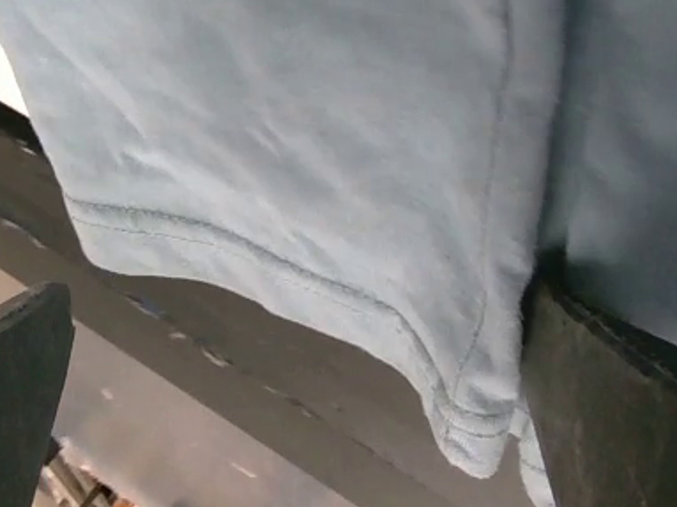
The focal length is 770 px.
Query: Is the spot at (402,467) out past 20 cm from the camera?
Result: yes
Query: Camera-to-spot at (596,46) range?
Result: It's 10.6 cm away.
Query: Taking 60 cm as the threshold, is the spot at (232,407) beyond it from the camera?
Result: no
